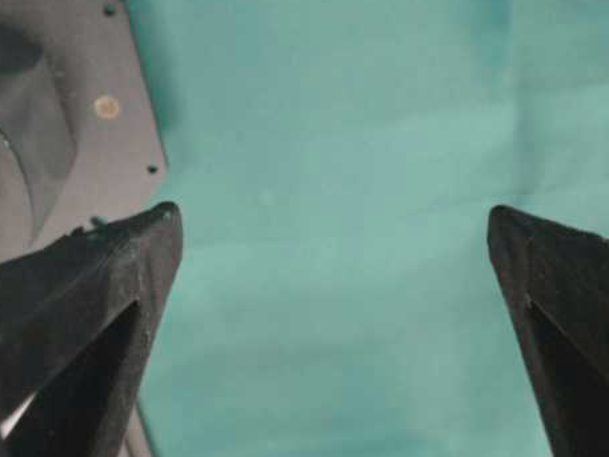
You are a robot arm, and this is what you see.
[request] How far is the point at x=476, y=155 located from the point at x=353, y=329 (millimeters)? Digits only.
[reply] 128
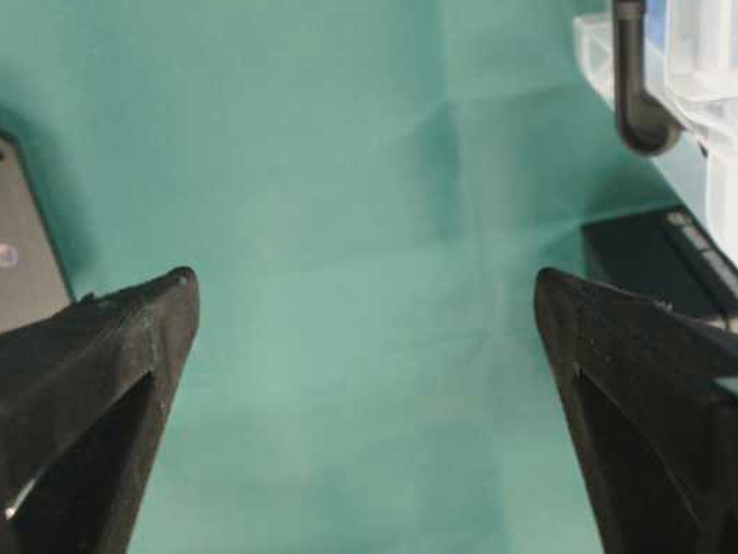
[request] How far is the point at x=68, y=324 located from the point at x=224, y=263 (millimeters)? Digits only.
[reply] 290
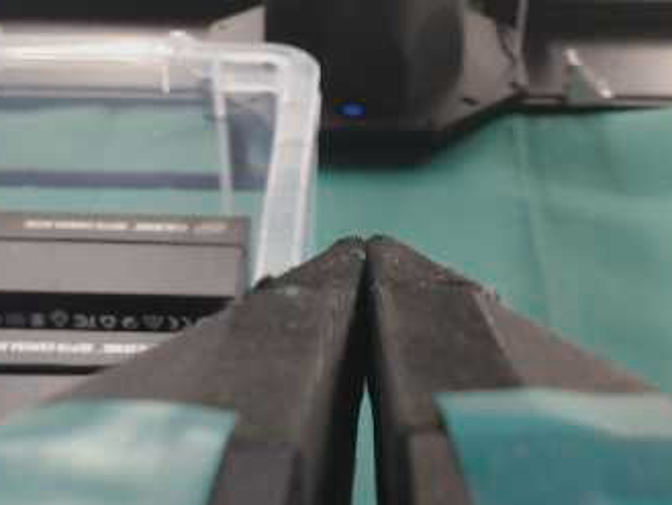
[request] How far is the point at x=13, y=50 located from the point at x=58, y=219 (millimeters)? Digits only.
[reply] 70
